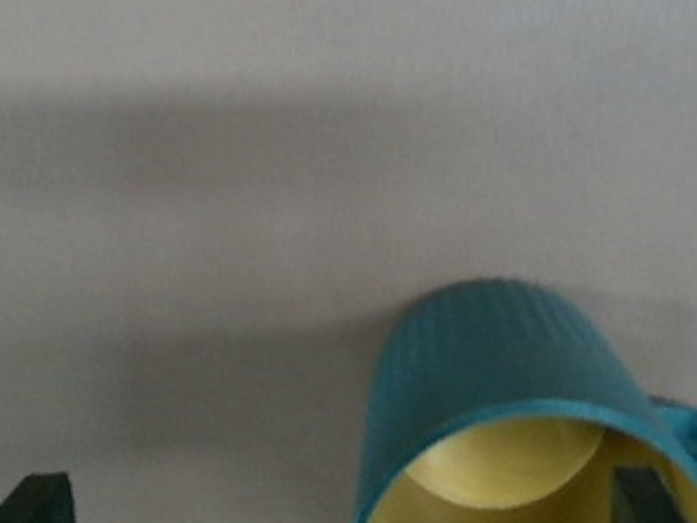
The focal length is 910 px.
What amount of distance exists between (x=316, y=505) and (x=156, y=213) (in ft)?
0.34

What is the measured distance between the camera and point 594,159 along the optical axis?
0.26 meters

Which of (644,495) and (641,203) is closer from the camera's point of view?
(644,495)

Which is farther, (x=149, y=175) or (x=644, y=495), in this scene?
(x=149, y=175)

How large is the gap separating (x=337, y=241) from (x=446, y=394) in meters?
0.07

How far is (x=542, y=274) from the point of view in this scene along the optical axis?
266 mm

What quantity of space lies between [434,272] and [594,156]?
0.187 ft

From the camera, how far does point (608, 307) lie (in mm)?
267

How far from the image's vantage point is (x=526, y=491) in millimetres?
281

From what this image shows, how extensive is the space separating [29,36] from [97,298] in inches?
3.07

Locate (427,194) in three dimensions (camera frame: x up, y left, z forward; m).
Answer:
(0.020, -0.023, 0.261)

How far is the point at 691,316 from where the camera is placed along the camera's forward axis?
10.49 inches

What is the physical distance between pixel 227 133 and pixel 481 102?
73 mm

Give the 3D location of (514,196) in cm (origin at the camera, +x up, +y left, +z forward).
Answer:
(1.9, -4.8, 25.9)

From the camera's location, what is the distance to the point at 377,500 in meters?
0.19

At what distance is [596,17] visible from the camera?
24.3 cm

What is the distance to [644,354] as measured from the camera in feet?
0.89

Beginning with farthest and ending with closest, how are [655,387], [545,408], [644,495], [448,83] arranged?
[655,387] → [448,83] → [545,408] → [644,495]

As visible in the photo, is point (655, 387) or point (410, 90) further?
point (655, 387)

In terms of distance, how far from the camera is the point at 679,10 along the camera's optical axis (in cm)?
24.1

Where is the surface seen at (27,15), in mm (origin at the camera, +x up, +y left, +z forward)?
(69, 90, 254)

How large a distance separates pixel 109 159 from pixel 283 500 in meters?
0.12

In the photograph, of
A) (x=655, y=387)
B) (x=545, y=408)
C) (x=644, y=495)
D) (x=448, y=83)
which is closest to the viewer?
(x=644, y=495)
